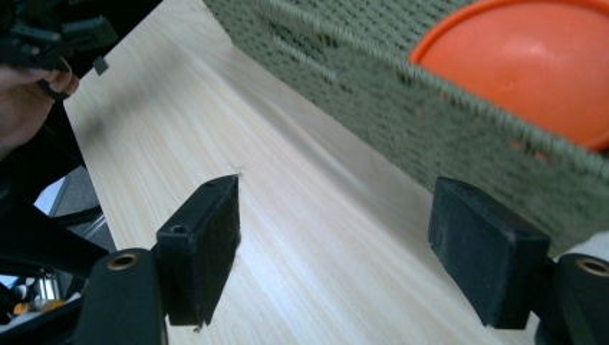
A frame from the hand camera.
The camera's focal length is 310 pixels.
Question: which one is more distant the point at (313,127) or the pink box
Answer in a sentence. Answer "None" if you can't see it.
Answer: None

Question: i need the depth for the orange bowl
Round it. Answer in a sentence. Answer "None" if you can't see it.
Answer: It's about 22 cm away.

Question: Is the point at (150,213) located more distant from the camera compared to the point at (421,315)? Reply YES or NO.
Answer: YES

